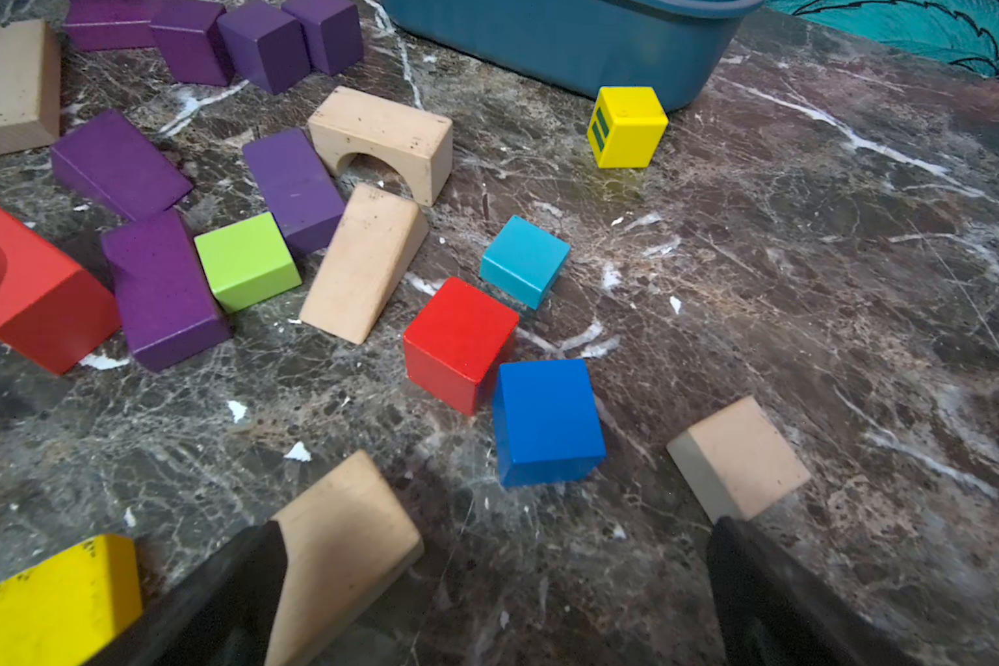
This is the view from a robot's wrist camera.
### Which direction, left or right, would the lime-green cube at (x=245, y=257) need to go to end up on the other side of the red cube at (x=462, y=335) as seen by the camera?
right

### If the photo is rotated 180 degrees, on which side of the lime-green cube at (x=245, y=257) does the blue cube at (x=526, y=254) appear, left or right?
left

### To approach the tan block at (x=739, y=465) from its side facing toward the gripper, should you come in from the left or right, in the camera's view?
left

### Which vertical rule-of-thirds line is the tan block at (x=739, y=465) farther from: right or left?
left

